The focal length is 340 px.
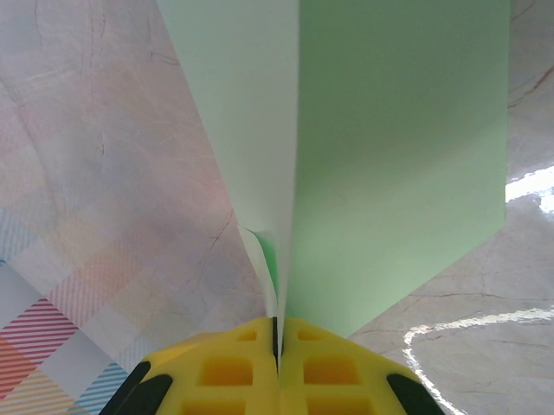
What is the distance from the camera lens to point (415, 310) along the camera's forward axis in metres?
0.136

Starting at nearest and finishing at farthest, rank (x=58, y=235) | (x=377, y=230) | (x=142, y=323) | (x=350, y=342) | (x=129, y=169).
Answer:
(x=350, y=342), (x=377, y=230), (x=129, y=169), (x=58, y=235), (x=142, y=323)

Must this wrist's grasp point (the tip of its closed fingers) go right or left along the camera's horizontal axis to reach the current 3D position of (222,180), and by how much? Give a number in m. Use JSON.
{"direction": "left", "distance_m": 0.024}

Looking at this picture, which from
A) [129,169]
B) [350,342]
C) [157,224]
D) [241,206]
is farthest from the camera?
[157,224]

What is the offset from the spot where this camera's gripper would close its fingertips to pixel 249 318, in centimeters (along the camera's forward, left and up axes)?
(12.4, 1.6, -3.5)

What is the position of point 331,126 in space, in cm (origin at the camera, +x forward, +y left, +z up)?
(10.2, -1.7, 2.5)

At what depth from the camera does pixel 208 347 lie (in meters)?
0.073

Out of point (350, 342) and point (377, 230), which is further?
point (377, 230)

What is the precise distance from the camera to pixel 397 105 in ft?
0.292

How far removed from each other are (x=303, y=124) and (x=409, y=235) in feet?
0.166

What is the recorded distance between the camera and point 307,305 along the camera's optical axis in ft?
0.520

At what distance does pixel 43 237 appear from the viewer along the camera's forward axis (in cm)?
35.3

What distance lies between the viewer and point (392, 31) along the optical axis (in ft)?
0.261

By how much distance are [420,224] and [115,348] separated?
544 millimetres

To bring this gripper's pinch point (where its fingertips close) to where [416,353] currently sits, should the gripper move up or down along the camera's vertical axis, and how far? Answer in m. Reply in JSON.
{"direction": "down", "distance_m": 0.030}

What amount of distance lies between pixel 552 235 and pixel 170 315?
0.272 meters

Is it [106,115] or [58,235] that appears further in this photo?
[58,235]

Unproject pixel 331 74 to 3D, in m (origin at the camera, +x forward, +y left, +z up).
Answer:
(0.093, -0.016, 0.037)

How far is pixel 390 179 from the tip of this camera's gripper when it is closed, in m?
0.056

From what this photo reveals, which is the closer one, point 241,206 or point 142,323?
point 241,206

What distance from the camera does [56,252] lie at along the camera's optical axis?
1.189ft

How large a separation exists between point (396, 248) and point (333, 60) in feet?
0.217

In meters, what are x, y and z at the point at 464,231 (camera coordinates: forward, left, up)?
(0.104, -0.059, -0.007)

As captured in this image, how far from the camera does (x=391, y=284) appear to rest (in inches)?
5.19

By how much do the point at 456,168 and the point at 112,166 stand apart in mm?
172

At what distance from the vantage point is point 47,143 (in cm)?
21.7

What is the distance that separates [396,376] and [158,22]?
0.126 metres
